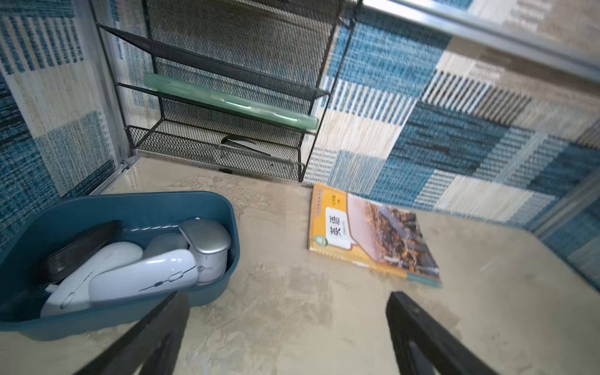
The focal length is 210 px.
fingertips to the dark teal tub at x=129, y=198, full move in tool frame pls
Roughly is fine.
It's 25cm left, 8cm down and 22cm forward.

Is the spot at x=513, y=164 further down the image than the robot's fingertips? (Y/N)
N.

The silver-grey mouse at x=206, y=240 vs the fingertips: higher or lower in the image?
In the image, the silver-grey mouse at x=206, y=240 appears higher than the fingertips.

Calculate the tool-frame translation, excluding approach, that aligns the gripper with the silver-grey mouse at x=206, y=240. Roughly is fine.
You'd move 12cm left and 12cm down.

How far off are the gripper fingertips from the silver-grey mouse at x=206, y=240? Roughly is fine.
It measures 24cm.

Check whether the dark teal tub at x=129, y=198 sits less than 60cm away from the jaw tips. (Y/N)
Y.

